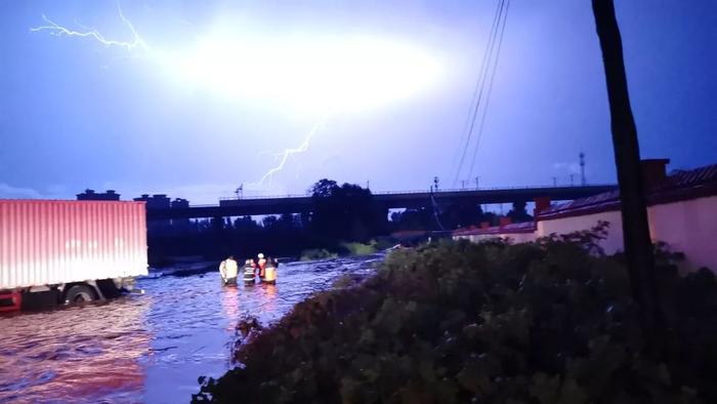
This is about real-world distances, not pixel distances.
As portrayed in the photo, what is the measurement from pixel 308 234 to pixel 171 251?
647 inches

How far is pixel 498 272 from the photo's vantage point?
7.84 m

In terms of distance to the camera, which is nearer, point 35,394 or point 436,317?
point 436,317

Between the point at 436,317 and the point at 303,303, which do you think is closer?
the point at 436,317

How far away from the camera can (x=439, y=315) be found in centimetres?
616

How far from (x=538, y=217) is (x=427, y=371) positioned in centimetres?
1092

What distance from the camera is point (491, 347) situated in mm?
4742

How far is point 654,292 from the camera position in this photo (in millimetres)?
4516

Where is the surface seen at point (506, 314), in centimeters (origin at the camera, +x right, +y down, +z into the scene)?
(122, 92, 504)

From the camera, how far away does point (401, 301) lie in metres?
6.57

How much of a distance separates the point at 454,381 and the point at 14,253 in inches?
703

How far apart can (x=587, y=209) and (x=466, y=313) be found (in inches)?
188

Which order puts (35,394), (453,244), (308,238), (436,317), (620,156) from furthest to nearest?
(308,238)
(453,244)
(35,394)
(436,317)
(620,156)

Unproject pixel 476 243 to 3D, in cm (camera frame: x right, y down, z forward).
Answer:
(279, 98, 1441)

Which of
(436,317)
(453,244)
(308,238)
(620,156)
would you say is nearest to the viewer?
(620,156)

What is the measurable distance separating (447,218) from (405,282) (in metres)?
63.4

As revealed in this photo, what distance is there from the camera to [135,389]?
806 cm

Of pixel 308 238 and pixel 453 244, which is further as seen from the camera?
pixel 308 238

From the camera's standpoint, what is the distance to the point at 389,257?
49.3 ft

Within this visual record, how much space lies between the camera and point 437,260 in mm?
11203

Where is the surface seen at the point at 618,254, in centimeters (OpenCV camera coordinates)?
(336, 68, 792)

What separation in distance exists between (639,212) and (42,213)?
1914 centimetres

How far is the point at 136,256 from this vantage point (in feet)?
73.4
